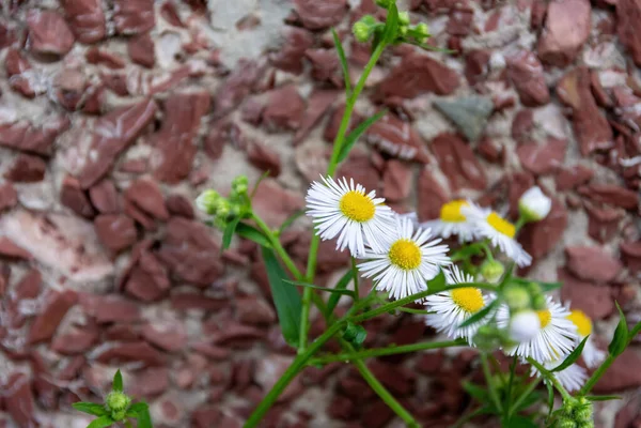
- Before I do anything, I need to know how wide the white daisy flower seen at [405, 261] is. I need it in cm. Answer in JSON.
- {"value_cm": 1.6}
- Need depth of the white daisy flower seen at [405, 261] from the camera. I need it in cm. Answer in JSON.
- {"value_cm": 16.8}
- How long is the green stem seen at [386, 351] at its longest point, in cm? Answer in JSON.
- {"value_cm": 3.1}
